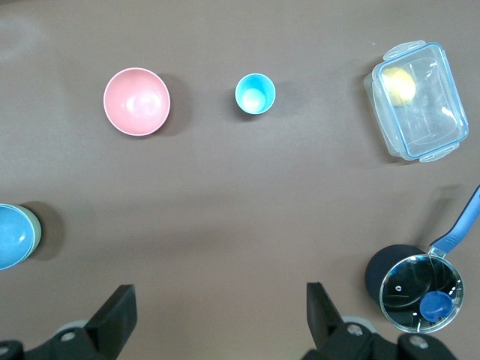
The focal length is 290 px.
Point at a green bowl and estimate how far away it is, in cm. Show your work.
Pixel: (34, 229)
Endpoints: (20, 262), (21, 206)
Size in the image = sqrt((21 - 20)^2 + (262 - 206)^2) = 56 px
True size ≈ 11.7 cm
Depth = focal length * true size / size in the image = 290 * 11.7 / 56 = 60.6 cm
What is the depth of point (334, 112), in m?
0.630
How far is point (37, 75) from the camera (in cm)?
62.4
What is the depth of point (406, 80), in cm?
59.3
